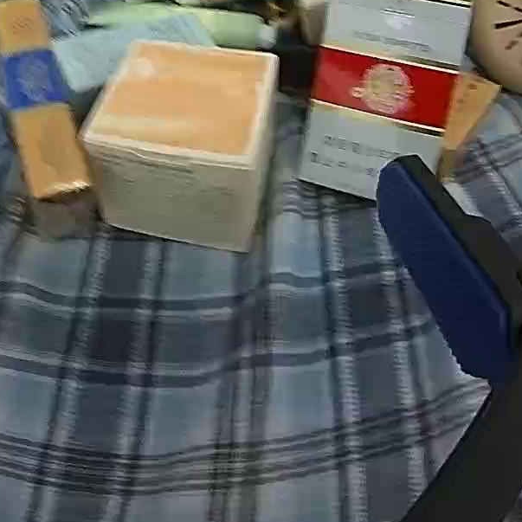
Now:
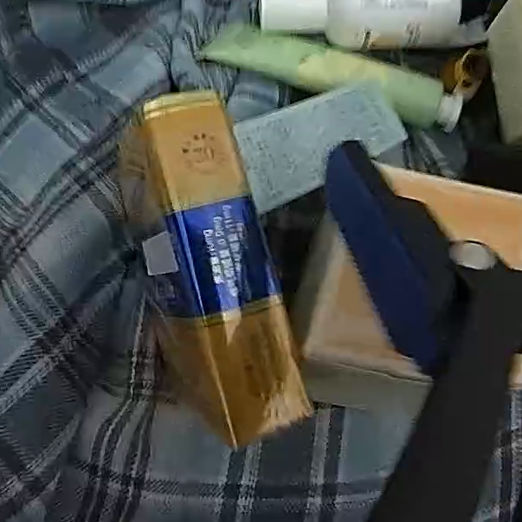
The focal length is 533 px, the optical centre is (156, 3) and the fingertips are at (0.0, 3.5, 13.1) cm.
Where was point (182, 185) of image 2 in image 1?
[8, 44]
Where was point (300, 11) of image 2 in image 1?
out of view
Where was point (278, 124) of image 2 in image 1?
[104, 36]
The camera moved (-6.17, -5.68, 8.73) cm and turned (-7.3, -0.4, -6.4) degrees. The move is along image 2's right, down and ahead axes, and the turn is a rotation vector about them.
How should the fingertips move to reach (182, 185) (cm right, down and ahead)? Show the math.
In image 1: (8, 44)
Lens distortion: small
Without the rotation = (8, 44) rotated by (7.3, 0.4, 6.4) degrees = (12, -40)
Disparity in y = -40 − 185 = -225 px
Pixels from centre = -40 − 3 = -43 px
Depth = (focal length × move down − pixels from centre × move ahead) ÷ disparity = (533 × (-5.68) − (-43) × 8.73) ÷ (-225) = (-3027.44 − (-375.39)) ÷ (-225) = -2652.05 ÷ (-225) = 11.8 cm
Right of the camera ≈ 0.6 cm
Down from the camera ≈ 4.2 cm
Offset = (right, down, depth) − fingertips = (0.6, 4.2, 11.8) − (0.0, 3.5, 13.1) = (0.6, 0.7, -1.3) cm
Between the fingers? yes
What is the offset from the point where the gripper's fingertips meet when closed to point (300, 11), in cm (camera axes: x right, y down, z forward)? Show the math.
In image 1: out of view, so can't triangulate
Estimated depth ≈ 22.2 cm
Right of the camera ≈ 6.2 cm
Down from the camera ≈ 0.3 cm
Offset = (right, down, depth) − fingertips = (6.2, 0.3, 22.2) − (0.0, 3.5, 13.1) = (6.2, -3.2, 9.1) cm
Between the fingers? no
